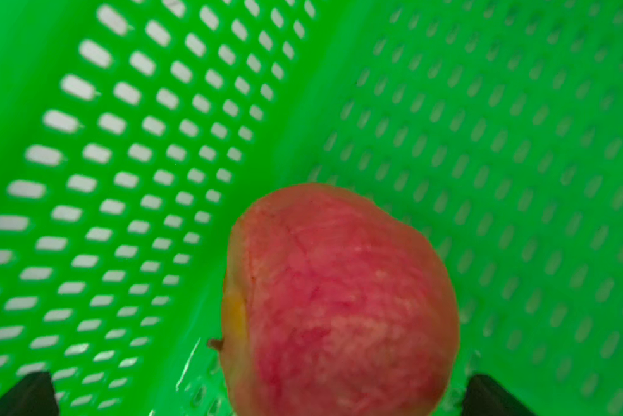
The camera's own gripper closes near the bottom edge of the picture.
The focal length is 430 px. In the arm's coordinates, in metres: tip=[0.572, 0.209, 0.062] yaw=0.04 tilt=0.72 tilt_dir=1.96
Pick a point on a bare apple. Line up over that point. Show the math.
Bare apple: at (339, 320)
Where the gripper would land: (259, 408)
Error right in the picture ≈ 0.021 m
Error up in the picture ≈ 0.020 m
Picture right, in the arm's axes = (cos(yaw), sin(yaw)) = (cos(0.04), sin(0.04)) = (0.999, 0.040)
Picture up, in the arm's axes = (-sin(yaw), cos(yaw)) = (-0.040, 0.999)
Move = error right × picture right + error up × picture up = 0.021 × (0.999, 0.040) + 0.020 × (-0.040, 0.999) = (0.020, 0.021) m
Goal = tip + move = (0.572, 0.209) + (0.020, 0.021) = (0.592, 0.230) m
Length of the move = √(0.020² + 0.021²) = 0.029 m
Lined up before the move (within 0.02 m)? 0.029 ≥ 0.02, so no
